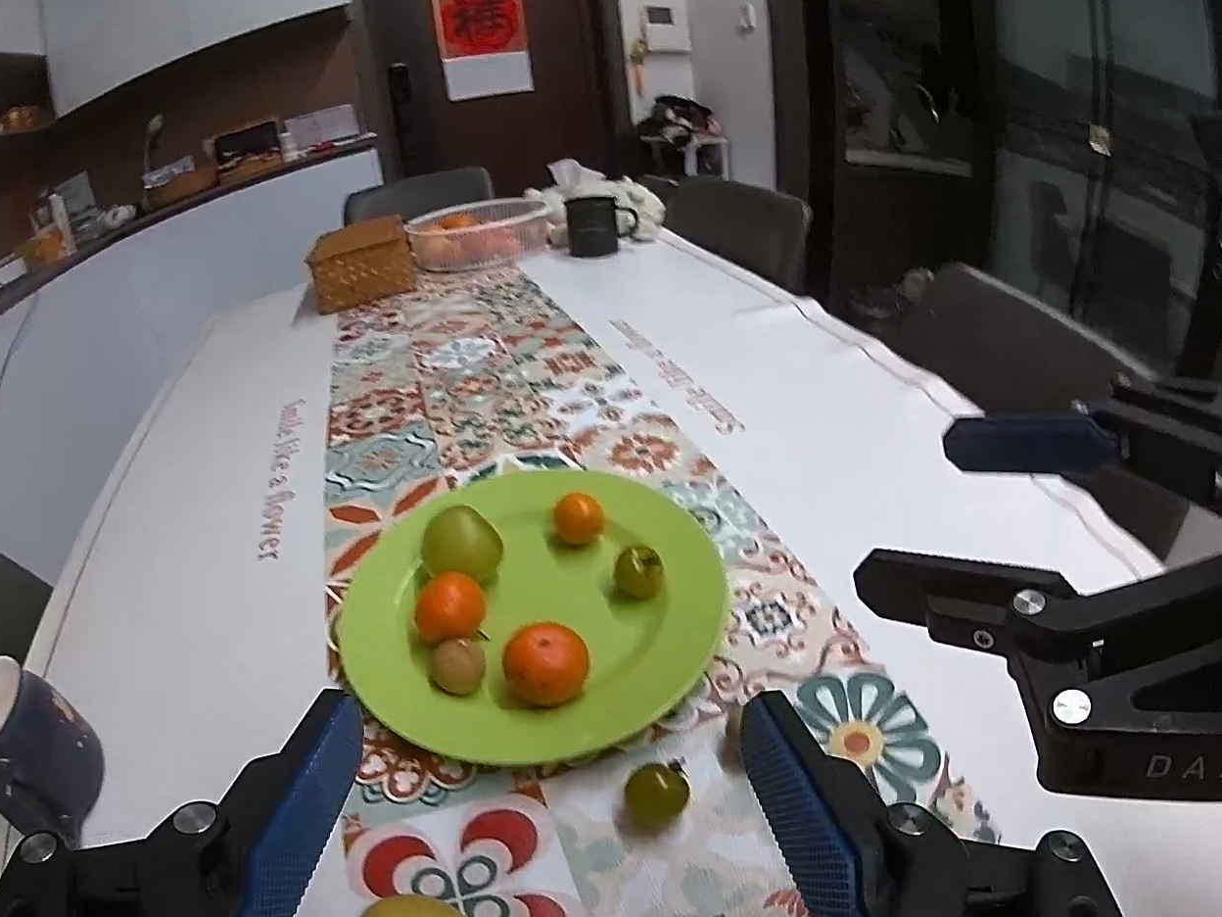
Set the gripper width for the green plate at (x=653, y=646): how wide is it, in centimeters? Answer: ~21.3 cm
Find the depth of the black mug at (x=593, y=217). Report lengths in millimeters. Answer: ~845 mm
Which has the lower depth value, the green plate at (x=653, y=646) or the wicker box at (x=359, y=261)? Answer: The green plate
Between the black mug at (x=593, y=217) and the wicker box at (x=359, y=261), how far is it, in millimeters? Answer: ~367 mm
